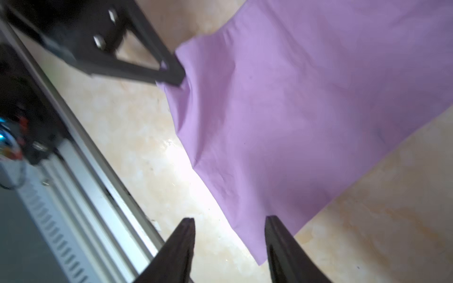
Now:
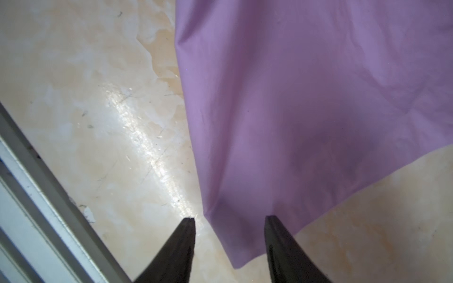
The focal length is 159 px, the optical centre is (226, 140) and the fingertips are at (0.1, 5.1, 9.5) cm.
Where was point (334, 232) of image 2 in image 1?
[352, 222]
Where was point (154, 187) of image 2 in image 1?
[192, 201]
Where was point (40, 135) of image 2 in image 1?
[128, 180]
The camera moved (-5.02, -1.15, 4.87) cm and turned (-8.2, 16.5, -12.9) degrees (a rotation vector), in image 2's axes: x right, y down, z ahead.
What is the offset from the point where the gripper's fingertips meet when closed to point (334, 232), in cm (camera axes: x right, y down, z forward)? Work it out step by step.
In image 1: (352, 222)
Lens distortion: small
Corrected for the turn = (352, 222) rotated by (8.2, -16.5, 12.9) degrees = (271, 202)
Shift in x = 271 − 334 = -63 px
Pixels from centre = 271 − 226 = 45 px
Depth = (focal length × move right − pixels from centre × move ahead) / shift = (159 × (-5.02) − 45 × 4.87) / (-63) = (-798.18 − 219.15) / (-63) = -1017.33 / (-63) = 16.1 cm
Right of the camera ≈ 10.9 cm
Down from the camera ≈ 8.7 cm
From the fingertips = (right, down, depth) − fingertips = (10.9, 8.7, 16.1) − (0.1, 5.1, 9.5) = (10.8, 3.6, 6.6) cm
Would closing now pinch that exact spot? no
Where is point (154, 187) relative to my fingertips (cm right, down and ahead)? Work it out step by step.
In image 1: (192, 201)
Lens distortion: small
Corrected for the turn = (192, 201) rotated by (8.2, -16.5, 12.9) degrees = (131, 167)
Shift in x = 131 − 154 = -23 px
Pixels from centre = 131 − 226 = -95 px
Depth = (focal length × move right − pixels from centre × move ahead) / shift = (159 × (-5.02) − (-95) × 4.87) / (-23) = (-798.18 − (-462.65)) / (-23) = -335.53 / (-23) = 14.6 cm
Right of the camera ≈ -6.6 cm
Down from the camera ≈ 4.1 cm
From the fingertips = (right, down, depth) − fingertips = (-6.6, 4.1, 14.6) − (0.1, 5.1, 9.5) = (-6.7, -1.0, 5.1) cm
Would closing now pinch that exact spot? no
